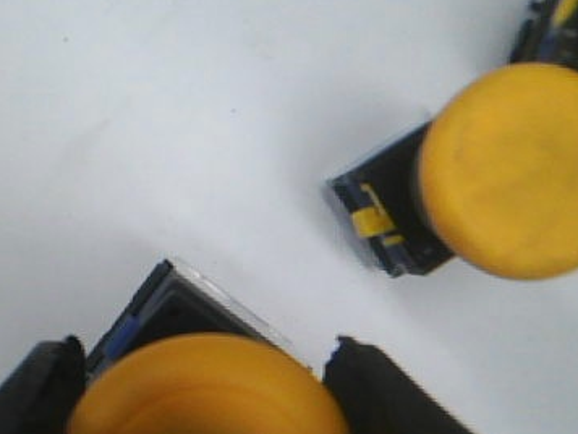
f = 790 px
How far from the camera would you say point (293, 308) is, in millimetres? Number only.
211
How far back is point (298, 305) relative to point (530, 141), as seen by the camera, in millimetres? Number only.
70
Distance of the white tabletop at (91, 75) from the lens, in millimetres? Number only.
204
How much distance lies between point (292, 141) and the white tabletop at (91, 75), point to point, in millimetres? Number only.
56
what is distance of point (418, 175) to the camera
Give it in millimetres. Number only.
147
How far does point (447, 140) sit from point (530, 141), in millimetres? Number only.
14
Looking at this photo, what's the depth of point (447, 140), in millimetres? Number only.
141
